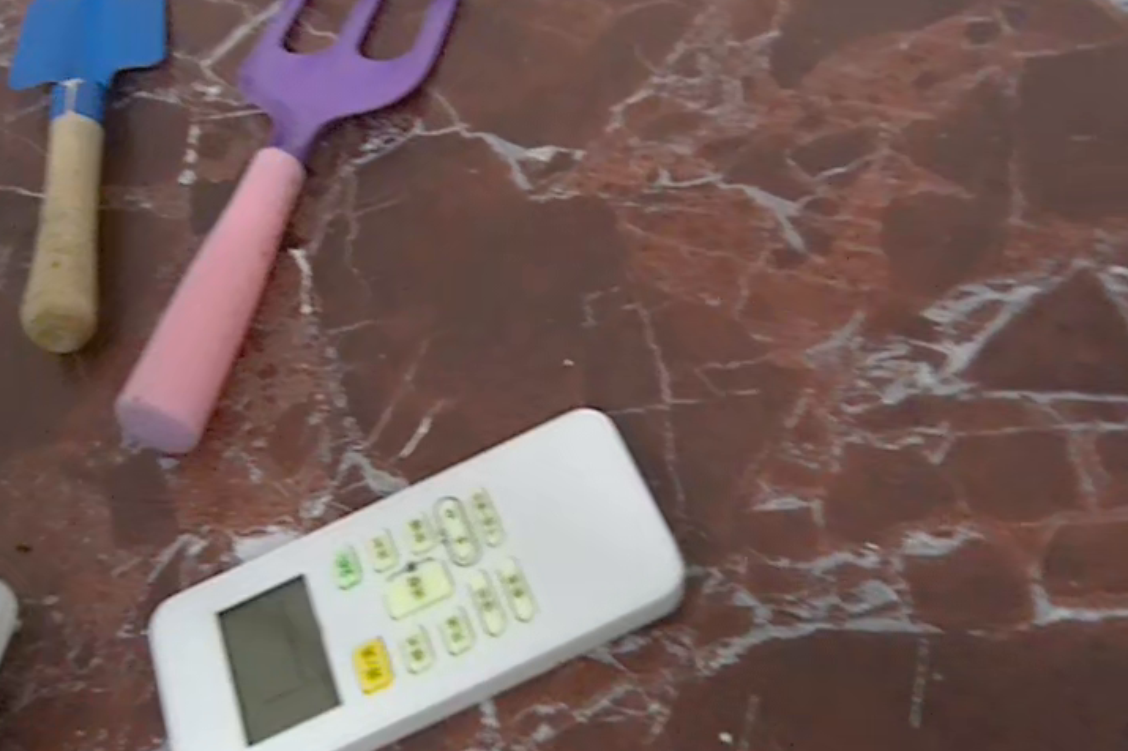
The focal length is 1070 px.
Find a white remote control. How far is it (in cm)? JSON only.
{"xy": [521, 560], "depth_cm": 26.4}
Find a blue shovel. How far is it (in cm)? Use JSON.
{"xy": [100, 8], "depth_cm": 43.6}
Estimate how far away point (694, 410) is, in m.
0.295
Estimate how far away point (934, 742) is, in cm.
24.0
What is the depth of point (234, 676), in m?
0.266
